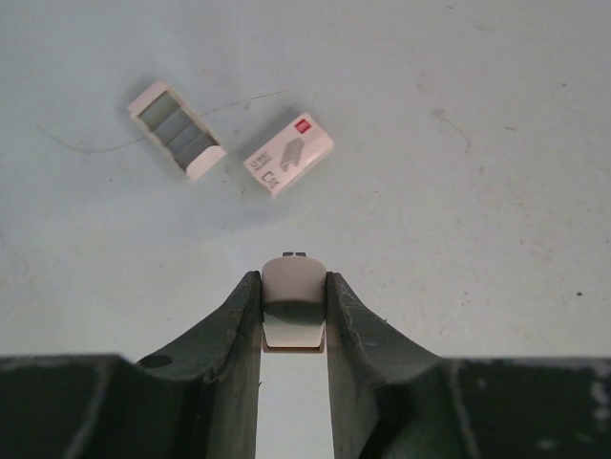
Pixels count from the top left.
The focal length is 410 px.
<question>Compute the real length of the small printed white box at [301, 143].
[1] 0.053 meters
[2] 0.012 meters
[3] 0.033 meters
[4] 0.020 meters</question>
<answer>[1]</answer>
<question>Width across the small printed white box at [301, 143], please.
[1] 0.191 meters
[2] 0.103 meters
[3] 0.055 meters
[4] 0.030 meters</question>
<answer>[4]</answer>
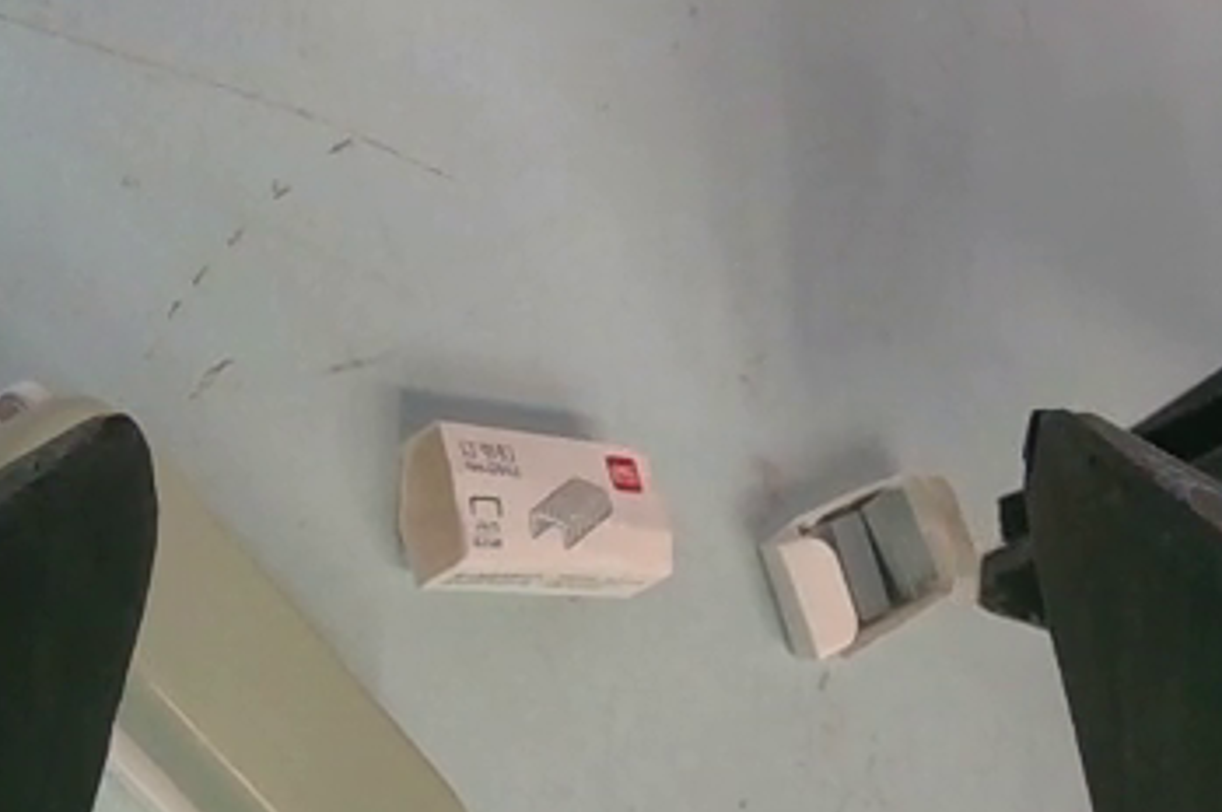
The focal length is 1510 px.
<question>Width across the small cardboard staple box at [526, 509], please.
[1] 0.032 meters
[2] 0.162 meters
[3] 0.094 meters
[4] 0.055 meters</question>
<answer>[1]</answer>
